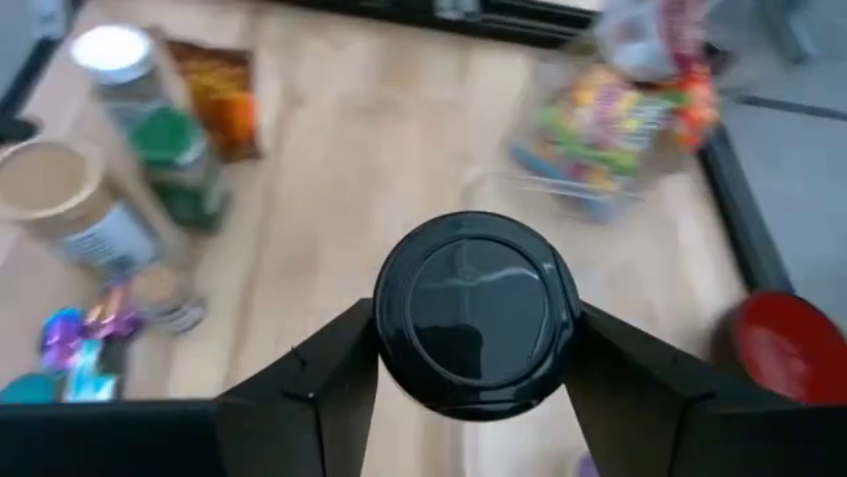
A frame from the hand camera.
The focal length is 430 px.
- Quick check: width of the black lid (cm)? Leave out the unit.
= 4.3
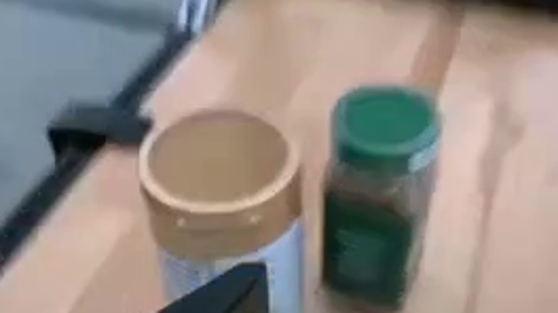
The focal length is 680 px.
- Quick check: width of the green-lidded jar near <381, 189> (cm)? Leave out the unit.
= 4.3
